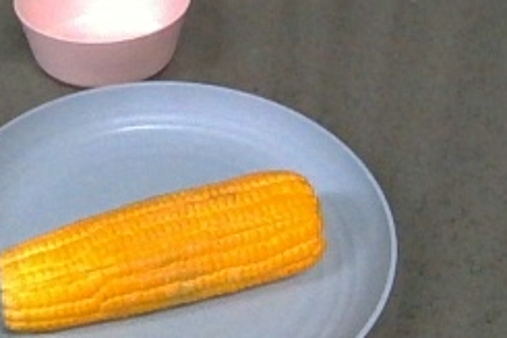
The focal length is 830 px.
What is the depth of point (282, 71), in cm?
56.7
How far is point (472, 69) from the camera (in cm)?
56.8
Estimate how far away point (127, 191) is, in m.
0.453
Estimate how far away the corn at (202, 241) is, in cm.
37.6
